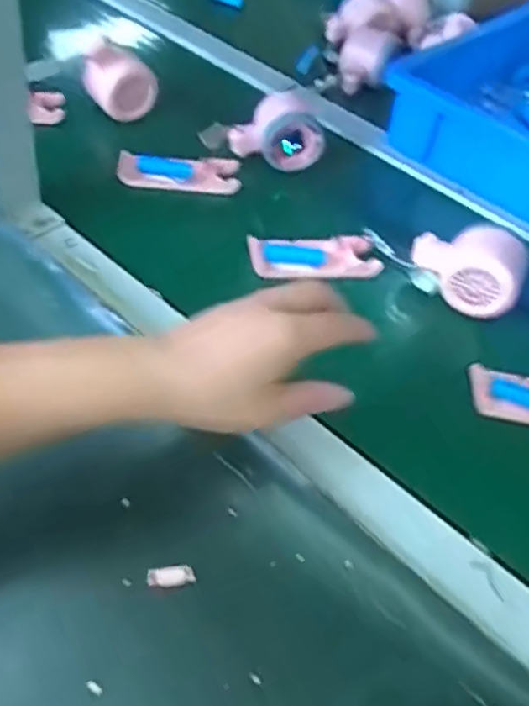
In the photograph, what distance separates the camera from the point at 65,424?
0.316 meters

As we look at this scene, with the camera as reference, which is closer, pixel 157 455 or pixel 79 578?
pixel 79 578

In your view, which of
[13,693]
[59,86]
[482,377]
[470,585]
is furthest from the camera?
[59,86]

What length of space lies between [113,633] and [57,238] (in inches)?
11.90

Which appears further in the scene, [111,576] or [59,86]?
[59,86]

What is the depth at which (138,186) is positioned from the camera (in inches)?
23.27

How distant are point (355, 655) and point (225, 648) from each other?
0.067 metres

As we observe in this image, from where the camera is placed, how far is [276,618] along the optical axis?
0.356 metres

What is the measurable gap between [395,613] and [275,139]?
41.4 cm

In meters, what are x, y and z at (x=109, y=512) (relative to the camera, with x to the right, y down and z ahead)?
(-0.089, 0.091, 0.383)

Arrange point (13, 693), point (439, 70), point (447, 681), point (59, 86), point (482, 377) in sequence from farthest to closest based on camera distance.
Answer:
1. point (439, 70)
2. point (59, 86)
3. point (482, 377)
4. point (447, 681)
5. point (13, 693)

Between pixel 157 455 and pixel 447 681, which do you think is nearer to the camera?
pixel 447 681

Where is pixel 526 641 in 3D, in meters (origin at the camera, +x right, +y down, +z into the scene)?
(0.142, 0.156, 0.371)

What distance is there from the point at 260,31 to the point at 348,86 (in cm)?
59.0

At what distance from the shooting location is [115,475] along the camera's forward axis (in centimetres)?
39.2

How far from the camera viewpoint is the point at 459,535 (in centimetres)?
40.8

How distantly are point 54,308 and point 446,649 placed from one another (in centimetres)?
32.4

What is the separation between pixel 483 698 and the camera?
1.139 feet

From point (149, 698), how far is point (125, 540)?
0.082m

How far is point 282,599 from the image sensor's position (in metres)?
0.362

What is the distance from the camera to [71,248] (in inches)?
20.11

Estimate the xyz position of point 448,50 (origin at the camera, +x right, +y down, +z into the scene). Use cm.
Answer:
(19.7, -32.4, 70.5)

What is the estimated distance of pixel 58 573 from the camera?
35.5 centimetres
